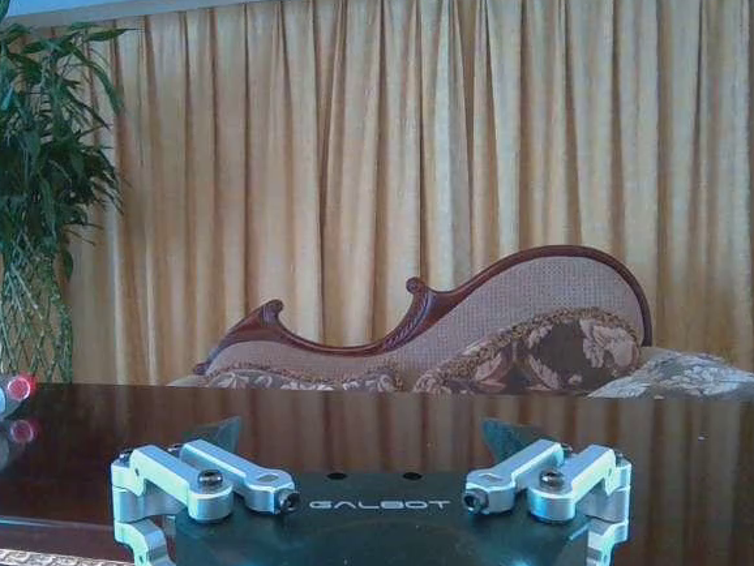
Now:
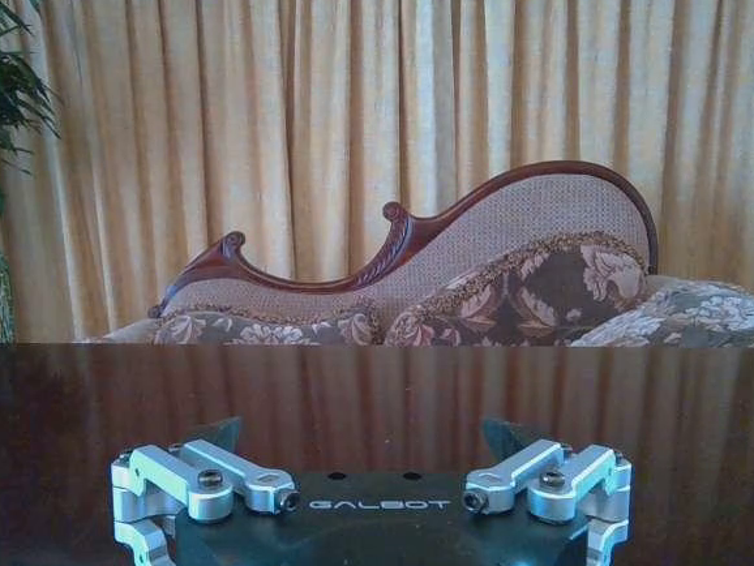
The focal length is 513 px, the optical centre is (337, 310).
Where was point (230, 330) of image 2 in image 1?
[270, 386]
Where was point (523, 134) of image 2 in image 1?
[530, 219]
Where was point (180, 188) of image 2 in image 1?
[223, 259]
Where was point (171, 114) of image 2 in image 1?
[219, 195]
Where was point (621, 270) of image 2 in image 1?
[616, 341]
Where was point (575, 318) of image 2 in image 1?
[577, 383]
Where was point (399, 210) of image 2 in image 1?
[420, 284]
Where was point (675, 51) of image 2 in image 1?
[661, 152]
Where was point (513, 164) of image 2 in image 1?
[521, 247]
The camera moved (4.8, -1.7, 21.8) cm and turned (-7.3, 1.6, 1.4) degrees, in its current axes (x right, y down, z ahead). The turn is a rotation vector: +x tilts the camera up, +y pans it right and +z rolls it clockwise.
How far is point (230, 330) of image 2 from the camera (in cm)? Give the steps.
Match in image 1: (270, 386)
Lens distortion: small
With the camera's turn undone = (270, 386) rotated by (7.3, -1.6, -1.4) degrees = (257, 322)
Parallax in x = 257 - 230 = 27 px
Pixels from centre = 257 - 337 = -80 px
Depth = (focal length × move right - pixels from centre × move ahead) / parallax = (513 × 4.8 - (-80) × 21.8) / 27 = (2462.4 - (-1744)) / 27 = 4206.4 / 27 = 155.8 cm
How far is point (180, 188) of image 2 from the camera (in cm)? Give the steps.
Match in image 1: (223, 259)
Lens distortion: small
With the camera's turn undone = (223, 259) rotated by (7.3, -1.6, -1.4) degrees = (203, 194)
Parallax in x = 203 - 180 = 23 px
Pixels from centre = 203 - 337 = -134 px
Depth = (focal length × move right - pixels from centre × move ahead) / parallax = (513 × 4.8 - (-134) × 21.8) / 23 = (2462.4 - (-2921.2)) / 23 = 5383.6 / 23 = 234.1 cm
